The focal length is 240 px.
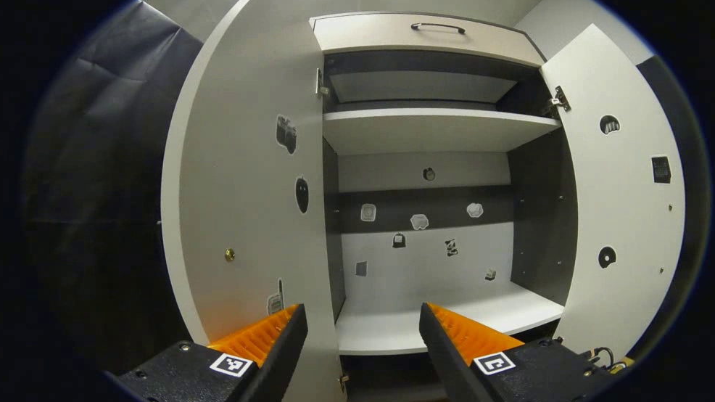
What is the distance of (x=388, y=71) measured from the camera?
0.43 metres

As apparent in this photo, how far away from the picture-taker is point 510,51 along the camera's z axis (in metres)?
0.31

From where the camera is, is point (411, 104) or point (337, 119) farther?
point (411, 104)

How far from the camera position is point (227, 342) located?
0.08m

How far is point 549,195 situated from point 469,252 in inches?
11.00

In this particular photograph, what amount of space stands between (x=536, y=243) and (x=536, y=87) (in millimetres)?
422

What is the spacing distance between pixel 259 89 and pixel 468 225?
582 millimetres

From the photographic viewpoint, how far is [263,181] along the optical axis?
0.16 meters

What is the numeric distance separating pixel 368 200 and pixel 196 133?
1.668ft

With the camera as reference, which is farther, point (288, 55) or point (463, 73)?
point (463, 73)

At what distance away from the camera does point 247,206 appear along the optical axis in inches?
5.29

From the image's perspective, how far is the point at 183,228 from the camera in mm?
78

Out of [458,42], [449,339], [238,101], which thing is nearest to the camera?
[449,339]

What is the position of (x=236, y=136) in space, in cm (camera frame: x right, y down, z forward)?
(-7.3, -4.5, 12.2)

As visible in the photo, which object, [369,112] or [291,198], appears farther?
[369,112]

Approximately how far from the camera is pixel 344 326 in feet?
1.40

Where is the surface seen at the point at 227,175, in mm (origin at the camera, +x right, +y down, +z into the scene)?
(-73, -16, 114)

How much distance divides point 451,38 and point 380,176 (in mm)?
418

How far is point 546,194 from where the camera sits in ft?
1.28

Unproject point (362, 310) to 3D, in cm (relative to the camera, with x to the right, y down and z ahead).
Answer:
(1.0, 30.4, 51.1)

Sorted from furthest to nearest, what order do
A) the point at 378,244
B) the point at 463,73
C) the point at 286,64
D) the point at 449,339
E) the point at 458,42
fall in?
the point at 378,244
the point at 463,73
the point at 458,42
the point at 286,64
the point at 449,339

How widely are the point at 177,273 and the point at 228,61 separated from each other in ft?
0.44

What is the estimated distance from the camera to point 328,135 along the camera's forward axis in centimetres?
42.8
